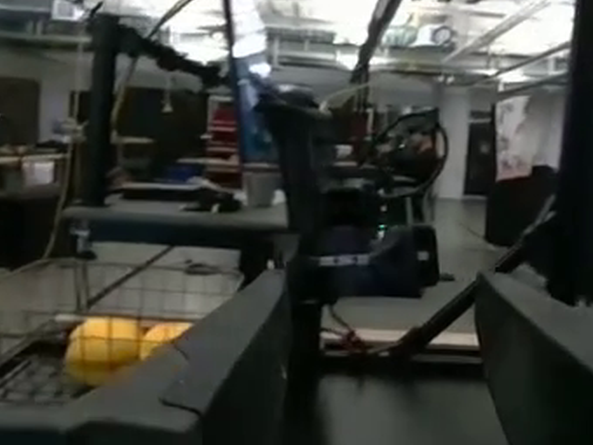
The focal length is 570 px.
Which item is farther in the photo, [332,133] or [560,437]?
[332,133]

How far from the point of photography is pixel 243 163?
1.079 meters

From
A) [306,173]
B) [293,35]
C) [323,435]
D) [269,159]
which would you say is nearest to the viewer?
[323,435]

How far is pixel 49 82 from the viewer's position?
16.754ft

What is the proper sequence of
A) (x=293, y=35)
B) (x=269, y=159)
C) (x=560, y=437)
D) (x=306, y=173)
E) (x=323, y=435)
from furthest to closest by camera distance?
(x=293, y=35) → (x=269, y=159) → (x=306, y=173) → (x=323, y=435) → (x=560, y=437)

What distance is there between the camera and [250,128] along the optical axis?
107.1cm

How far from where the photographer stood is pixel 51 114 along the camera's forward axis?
16.677 feet

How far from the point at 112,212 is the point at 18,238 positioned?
10.423 ft

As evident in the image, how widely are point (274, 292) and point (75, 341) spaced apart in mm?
644

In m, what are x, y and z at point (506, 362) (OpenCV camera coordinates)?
(0.034, 0.022, 0.090)

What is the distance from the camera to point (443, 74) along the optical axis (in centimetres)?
497.7

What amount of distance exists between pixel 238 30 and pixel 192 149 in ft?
14.457

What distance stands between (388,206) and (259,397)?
569 millimetres

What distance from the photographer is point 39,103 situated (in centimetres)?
503.0

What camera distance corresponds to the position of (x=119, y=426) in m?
0.043

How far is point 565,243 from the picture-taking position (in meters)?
0.743

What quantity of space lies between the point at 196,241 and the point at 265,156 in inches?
8.27

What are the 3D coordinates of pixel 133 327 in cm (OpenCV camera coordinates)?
(-19.4, 12.4, 69.5)

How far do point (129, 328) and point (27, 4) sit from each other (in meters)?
5.332

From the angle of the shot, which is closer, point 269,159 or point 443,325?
point 443,325

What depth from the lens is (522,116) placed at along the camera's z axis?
175.67 inches

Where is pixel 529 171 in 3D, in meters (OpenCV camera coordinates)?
(1.840, -0.400, 4.333)
